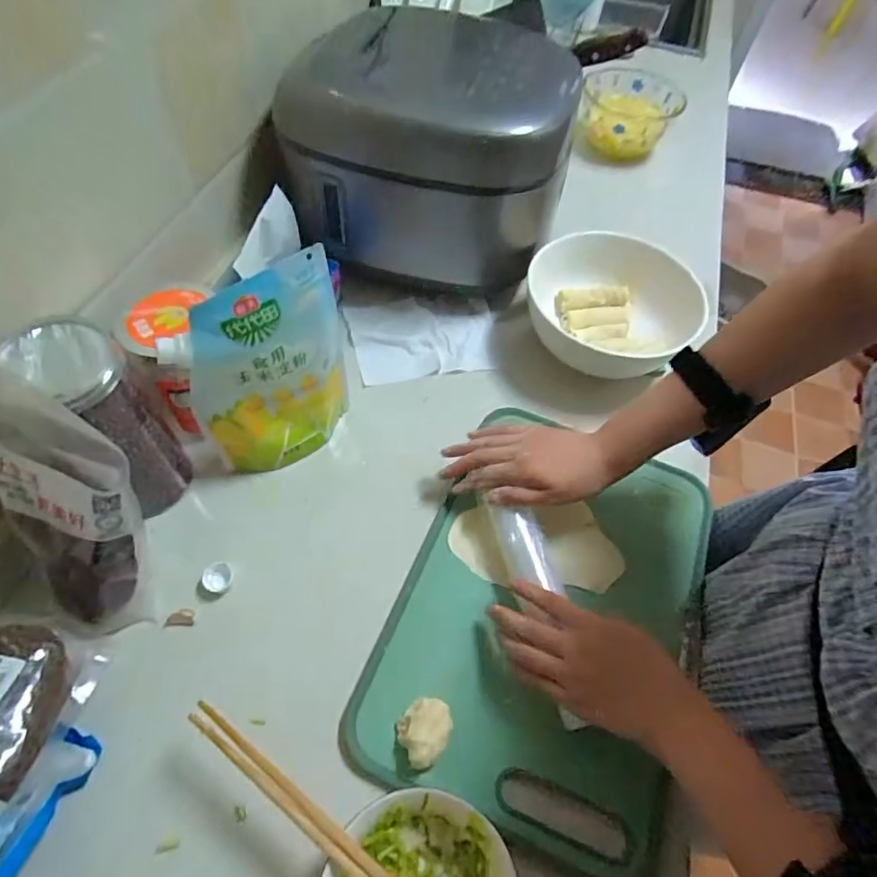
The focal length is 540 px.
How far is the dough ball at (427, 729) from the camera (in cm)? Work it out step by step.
Edges: (423, 697), (423, 770)
Actual size: about 5.7 cm
Apparent size = 770 - 697 = 73 px
Distance from the camera = focal length * actual size / apparent size = 540 * 5.7 / 73 = 42.2 cm
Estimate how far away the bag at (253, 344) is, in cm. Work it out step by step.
Edges: (159, 360), (330, 274)
Actual size: about 17.1 cm
Apparent size = sqrt((330 - 159)^2 + (360 - 274)^2) = 191 px
Distance from the camera = focal length * actual size / apparent size = 540 * 17.1 / 191 = 48.3 cm
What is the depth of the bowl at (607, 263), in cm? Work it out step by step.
Edges: (527, 305), (708, 305)
Actual size: about 21.3 cm
Apparent size = 708 - 527 = 181 px
Distance from the camera = focal length * actual size / apparent size = 540 * 21.3 / 181 = 63.5 cm
